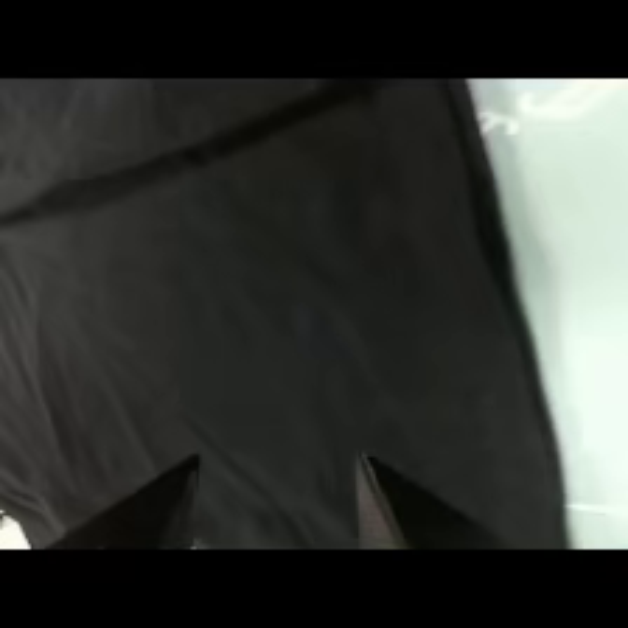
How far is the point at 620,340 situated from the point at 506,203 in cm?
5.0

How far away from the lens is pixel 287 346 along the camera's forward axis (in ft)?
0.920

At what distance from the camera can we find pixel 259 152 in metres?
0.249

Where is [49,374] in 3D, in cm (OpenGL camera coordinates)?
(-17.0, -1.9, -48.9)

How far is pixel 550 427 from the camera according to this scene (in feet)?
0.673

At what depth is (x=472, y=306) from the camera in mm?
208

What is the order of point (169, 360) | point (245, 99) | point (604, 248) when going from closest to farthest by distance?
point (604, 248) → point (245, 99) → point (169, 360)

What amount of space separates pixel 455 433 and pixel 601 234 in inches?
3.48

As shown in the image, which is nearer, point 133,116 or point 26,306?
point 133,116

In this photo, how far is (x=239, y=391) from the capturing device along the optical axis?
31.9cm

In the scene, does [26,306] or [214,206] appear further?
[26,306]

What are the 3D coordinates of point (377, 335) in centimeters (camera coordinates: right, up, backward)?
(3.9, 0.5, -24.1)

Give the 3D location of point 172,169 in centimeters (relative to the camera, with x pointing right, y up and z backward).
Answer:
(-4.5, 8.1, -29.0)

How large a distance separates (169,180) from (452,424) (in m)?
0.166

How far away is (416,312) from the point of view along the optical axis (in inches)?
8.85

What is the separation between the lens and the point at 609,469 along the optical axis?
196mm

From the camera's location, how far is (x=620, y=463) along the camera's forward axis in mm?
193

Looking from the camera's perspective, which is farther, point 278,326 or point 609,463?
point 278,326

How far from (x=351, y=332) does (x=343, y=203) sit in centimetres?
5.0

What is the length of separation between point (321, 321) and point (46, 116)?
205 mm

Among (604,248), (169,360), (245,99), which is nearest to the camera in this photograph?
(604,248)

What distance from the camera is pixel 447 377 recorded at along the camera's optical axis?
0.741 feet

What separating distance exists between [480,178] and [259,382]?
14.9 centimetres
